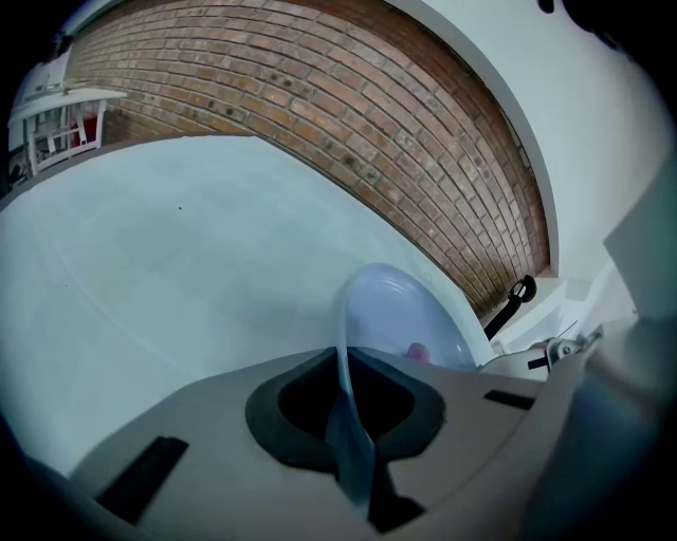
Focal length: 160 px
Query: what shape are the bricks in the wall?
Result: rectangular
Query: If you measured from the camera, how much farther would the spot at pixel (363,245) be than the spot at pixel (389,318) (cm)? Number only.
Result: 11.9
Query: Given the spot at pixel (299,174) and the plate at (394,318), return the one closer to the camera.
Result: plate at (394,318)
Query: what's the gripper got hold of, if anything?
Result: a pale blue plate-like dish
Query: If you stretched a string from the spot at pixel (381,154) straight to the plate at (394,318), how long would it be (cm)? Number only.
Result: 55.9
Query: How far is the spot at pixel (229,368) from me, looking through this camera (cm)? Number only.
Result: 7.2
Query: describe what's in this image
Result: Fisheye view from a gripper at a pale blue-purple dish with a small pink patch, over a broad whitish surface, with a brick wall behind and white furniture off to the left.
